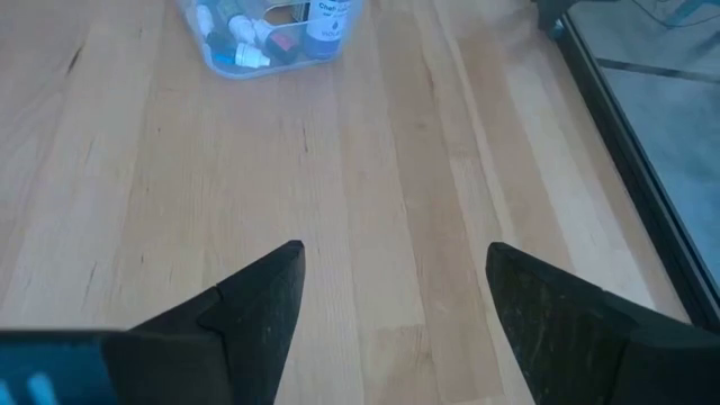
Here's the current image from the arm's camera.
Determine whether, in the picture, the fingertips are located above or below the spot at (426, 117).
Below
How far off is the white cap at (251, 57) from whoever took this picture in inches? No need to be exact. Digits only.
11
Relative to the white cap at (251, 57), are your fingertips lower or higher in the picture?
Lower
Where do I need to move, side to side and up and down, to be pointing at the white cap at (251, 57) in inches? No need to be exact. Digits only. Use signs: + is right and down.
[-4, -2]
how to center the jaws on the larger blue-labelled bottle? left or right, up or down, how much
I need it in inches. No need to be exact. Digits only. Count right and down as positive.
[-1, -3]
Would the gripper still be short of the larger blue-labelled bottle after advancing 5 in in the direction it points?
Yes
